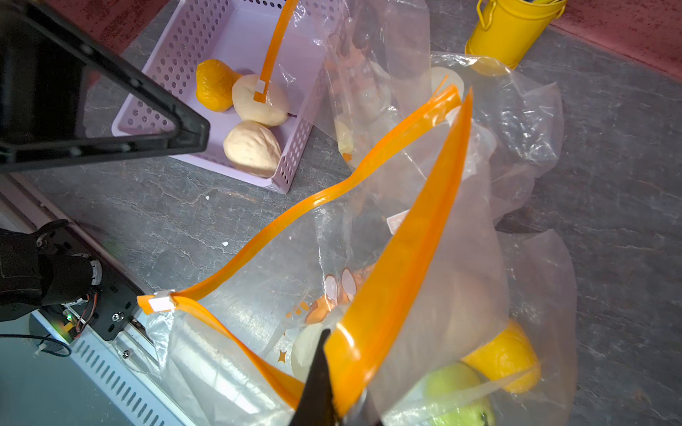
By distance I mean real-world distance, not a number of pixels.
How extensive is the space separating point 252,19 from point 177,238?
1.346ft

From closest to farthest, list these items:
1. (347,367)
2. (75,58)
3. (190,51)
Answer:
(347,367) → (75,58) → (190,51)

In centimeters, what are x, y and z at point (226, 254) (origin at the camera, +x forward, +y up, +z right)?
(36.8, -6.5, -17.0)

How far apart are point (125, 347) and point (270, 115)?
375mm

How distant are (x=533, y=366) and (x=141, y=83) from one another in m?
0.405

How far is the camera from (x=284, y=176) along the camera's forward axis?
0.348 m

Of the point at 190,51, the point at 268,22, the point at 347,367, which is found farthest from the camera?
the point at 268,22

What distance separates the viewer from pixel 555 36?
0.417 metres

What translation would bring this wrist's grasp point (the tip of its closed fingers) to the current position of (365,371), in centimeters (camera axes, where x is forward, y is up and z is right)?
(-3.1, 1.0, 0.7)

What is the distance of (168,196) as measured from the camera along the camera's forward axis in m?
0.396

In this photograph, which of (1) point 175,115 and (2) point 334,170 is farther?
(2) point 334,170

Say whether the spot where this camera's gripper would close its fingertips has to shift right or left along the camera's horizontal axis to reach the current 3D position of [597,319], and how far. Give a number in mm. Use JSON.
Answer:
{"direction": "right", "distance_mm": 346}

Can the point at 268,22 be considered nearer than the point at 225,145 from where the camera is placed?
No

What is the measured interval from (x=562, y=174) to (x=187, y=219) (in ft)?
1.930

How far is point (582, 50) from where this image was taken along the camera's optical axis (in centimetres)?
40.8

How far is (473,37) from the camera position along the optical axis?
1.262 ft

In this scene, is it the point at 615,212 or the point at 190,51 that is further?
the point at 190,51

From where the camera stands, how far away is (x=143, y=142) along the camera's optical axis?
117 mm

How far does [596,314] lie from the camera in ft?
1.043

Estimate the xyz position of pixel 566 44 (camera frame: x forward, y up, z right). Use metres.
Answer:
(0.412, 0.266, 0.398)

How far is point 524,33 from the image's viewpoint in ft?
1.090

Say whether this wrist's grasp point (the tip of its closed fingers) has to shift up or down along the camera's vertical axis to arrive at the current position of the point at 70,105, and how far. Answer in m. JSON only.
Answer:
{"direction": "up", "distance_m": 0.091}

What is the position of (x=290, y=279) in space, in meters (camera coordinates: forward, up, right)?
(0.351, -0.095, -0.069)

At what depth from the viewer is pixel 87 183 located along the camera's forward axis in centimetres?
41.0

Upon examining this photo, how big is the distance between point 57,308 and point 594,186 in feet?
2.590

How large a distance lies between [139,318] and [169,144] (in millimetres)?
356

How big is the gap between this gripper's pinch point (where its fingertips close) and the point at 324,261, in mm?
255
